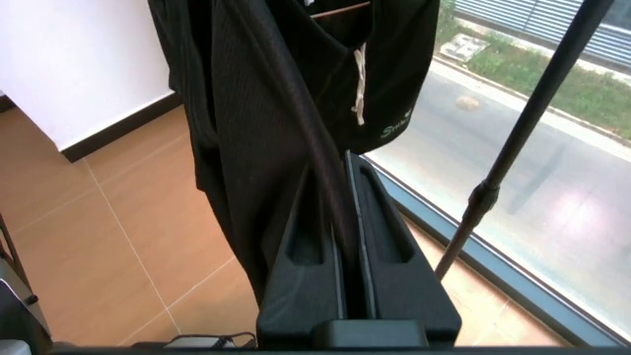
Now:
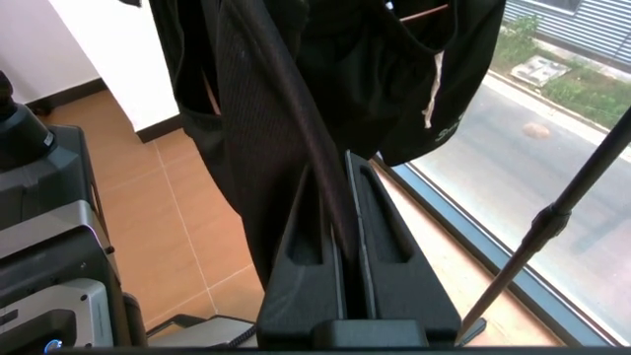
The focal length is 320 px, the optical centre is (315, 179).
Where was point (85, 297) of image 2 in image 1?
out of view
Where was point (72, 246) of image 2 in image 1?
out of view
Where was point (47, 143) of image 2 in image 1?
out of view
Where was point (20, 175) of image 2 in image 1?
out of view
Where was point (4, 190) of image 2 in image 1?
out of view
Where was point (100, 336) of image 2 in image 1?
out of view
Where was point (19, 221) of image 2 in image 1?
out of view
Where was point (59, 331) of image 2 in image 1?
out of view
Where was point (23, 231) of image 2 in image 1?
out of view
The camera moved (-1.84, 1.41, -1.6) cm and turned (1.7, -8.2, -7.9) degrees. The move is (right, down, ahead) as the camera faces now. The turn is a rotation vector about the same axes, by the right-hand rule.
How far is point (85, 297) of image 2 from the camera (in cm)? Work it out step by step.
Same point in image 1: out of view, so can't triangulate
Depth by eye ~ 36.3 cm
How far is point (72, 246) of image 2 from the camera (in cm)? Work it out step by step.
Same point in image 1: out of view, so can't triangulate
Depth by eye ~ 40.2 cm
